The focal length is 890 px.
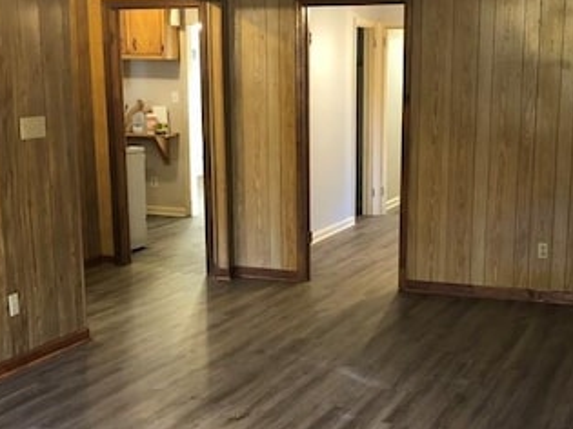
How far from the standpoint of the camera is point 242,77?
6.52 meters

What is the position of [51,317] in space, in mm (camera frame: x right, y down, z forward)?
(-1262, 556, 4822)

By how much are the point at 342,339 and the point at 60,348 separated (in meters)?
1.58

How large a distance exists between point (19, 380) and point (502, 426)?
7.74 feet

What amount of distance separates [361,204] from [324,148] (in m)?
1.57

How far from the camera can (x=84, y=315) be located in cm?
510

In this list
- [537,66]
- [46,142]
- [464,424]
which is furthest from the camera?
[537,66]

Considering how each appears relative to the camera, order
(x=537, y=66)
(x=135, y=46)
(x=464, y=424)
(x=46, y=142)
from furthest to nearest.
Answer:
1. (x=135, y=46)
2. (x=537, y=66)
3. (x=46, y=142)
4. (x=464, y=424)

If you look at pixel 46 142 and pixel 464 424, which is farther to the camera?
pixel 46 142

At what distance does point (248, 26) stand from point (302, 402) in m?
3.24

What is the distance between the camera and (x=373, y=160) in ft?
31.9

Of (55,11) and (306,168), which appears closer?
(55,11)

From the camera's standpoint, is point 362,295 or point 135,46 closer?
point 362,295

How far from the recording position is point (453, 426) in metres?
3.80

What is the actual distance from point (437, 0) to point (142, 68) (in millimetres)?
4409

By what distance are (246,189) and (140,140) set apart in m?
3.11

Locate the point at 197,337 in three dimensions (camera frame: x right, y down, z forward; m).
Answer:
(-0.52, 0.72, 5.20)

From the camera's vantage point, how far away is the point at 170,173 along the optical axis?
9.60m

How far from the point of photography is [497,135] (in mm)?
5892

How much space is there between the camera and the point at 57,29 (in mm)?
4765

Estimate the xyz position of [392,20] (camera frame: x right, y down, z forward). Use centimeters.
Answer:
(114, -208, 966)

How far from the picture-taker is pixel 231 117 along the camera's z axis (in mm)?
6580

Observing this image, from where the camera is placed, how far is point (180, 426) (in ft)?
12.6
